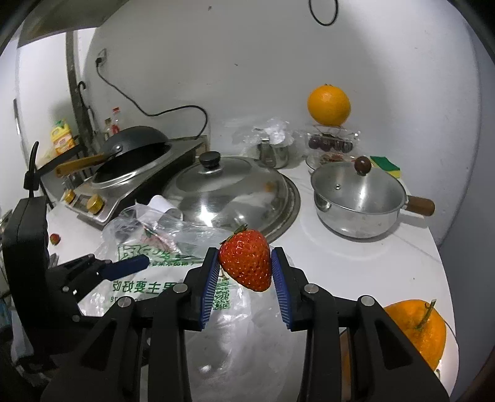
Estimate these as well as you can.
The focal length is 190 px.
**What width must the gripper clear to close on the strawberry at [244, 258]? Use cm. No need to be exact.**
Roughly 4 centimeters.

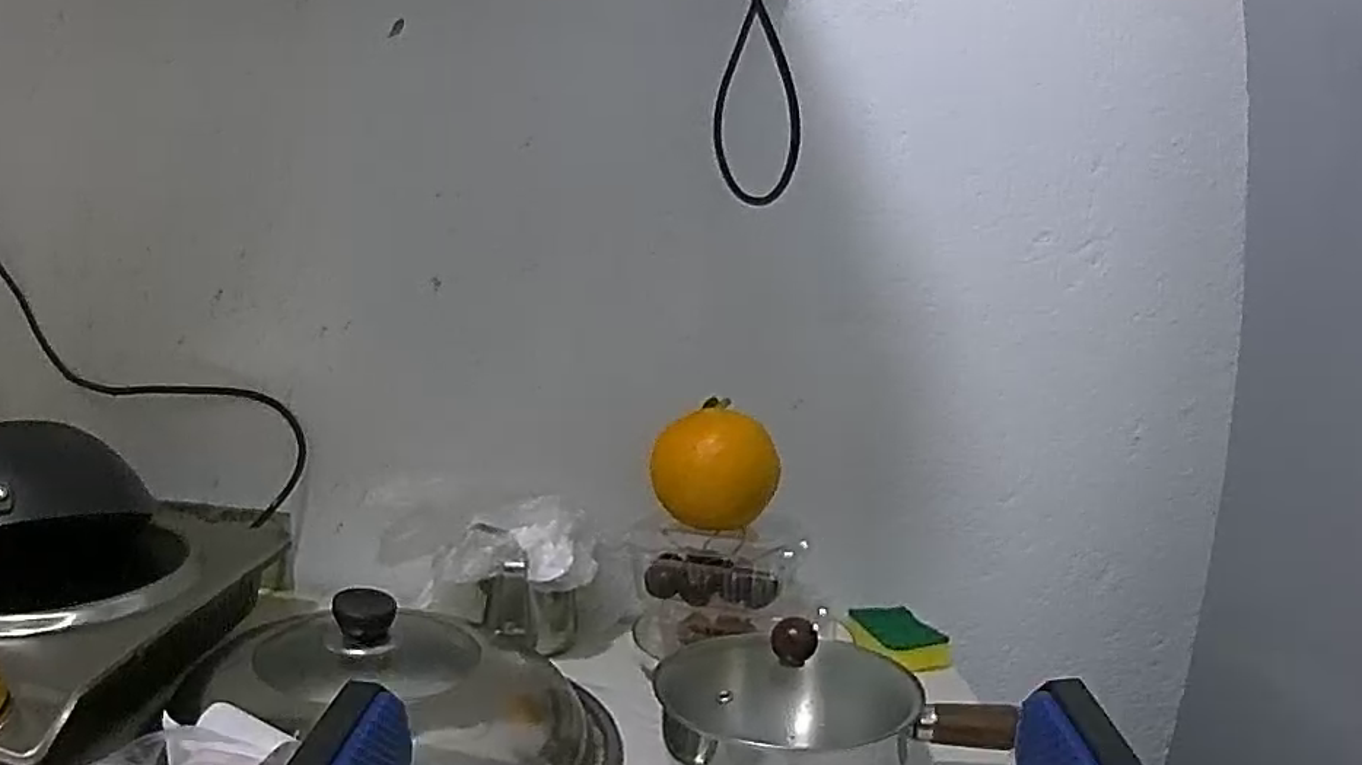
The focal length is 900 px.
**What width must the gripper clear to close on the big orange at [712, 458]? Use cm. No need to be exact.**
Roughly 9 centimeters.

